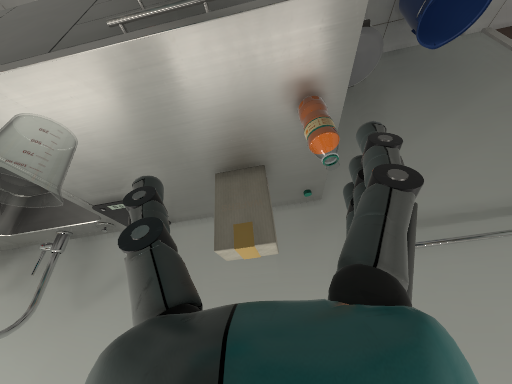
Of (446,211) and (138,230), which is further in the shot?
(446,211)

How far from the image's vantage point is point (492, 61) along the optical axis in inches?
40.49

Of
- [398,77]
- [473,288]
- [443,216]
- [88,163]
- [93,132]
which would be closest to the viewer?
[93,132]

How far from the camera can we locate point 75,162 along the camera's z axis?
503mm

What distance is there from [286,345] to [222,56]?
0.39 m

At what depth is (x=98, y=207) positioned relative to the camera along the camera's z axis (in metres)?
0.66

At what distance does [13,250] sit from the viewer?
2.994ft

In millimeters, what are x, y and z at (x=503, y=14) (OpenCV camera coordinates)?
(1360, -976, 1108)

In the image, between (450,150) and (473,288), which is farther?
(450,150)

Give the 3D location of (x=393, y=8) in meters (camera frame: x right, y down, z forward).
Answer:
(0.709, -0.946, 1.039)

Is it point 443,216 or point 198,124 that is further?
point 443,216

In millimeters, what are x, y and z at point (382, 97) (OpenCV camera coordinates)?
(643, -480, 1025)

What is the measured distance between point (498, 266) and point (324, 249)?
488 millimetres

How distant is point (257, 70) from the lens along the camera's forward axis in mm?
356

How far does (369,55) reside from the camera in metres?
0.85

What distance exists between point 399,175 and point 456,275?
0.81 meters

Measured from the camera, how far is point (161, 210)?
99 millimetres

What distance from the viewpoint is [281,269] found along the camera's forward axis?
687 millimetres

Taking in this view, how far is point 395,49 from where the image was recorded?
3.968 ft

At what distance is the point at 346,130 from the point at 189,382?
3.515 feet

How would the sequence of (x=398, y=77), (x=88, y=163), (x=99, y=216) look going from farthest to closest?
(x=398, y=77) → (x=99, y=216) → (x=88, y=163)

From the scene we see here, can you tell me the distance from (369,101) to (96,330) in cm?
149.4

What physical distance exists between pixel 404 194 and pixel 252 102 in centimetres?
39.6
